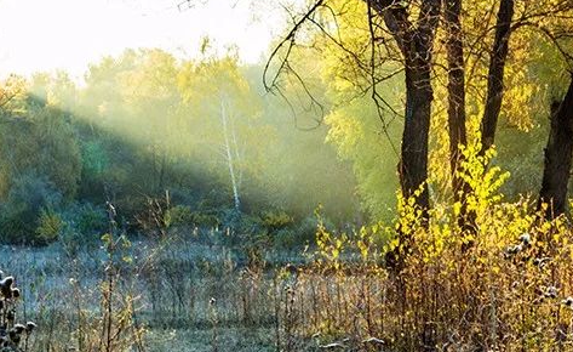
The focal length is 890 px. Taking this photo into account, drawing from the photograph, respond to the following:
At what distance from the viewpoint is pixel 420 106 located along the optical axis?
9013 millimetres

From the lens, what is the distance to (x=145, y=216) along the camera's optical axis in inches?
1106

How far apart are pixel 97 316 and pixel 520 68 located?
875cm

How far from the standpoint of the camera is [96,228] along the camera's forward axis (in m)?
25.7

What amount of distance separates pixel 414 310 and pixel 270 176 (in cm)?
2776

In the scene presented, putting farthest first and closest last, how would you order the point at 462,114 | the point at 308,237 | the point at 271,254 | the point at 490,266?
the point at 308,237, the point at 271,254, the point at 462,114, the point at 490,266

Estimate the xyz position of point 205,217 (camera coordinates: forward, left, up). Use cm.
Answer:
(2853, 261, -134)

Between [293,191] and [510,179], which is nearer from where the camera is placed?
[510,179]

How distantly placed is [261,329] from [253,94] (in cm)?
2932

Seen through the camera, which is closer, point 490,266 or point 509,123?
point 490,266

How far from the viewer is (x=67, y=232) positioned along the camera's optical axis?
1960cm

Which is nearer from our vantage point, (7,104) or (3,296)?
(3,296)

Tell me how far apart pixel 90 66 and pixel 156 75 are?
13.1 m

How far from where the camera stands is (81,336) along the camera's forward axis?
5.55 metres

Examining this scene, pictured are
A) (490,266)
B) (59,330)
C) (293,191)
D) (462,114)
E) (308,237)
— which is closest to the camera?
(490,266)

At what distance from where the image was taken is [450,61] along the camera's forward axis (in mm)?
9413

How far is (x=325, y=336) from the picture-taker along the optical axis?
825cm

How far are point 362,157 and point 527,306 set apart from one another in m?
23.2

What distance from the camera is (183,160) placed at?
1395 inches

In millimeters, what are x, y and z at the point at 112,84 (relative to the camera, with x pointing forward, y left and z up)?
(46619, 9148, 4791)

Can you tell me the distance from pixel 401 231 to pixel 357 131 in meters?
18.3

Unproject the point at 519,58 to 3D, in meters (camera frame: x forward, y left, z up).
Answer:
(13.91, -3.56, 1.79)

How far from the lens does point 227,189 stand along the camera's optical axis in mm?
35280
